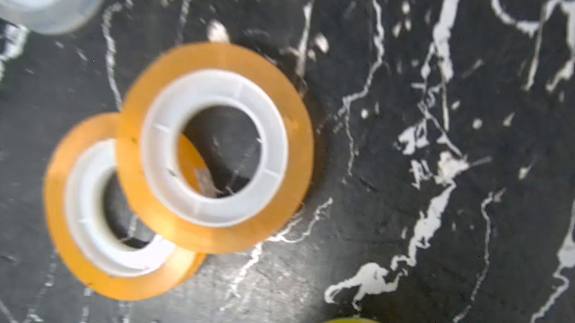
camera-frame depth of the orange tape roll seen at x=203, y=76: 10.1 centimetres
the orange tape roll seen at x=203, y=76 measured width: 5.3 centimetres
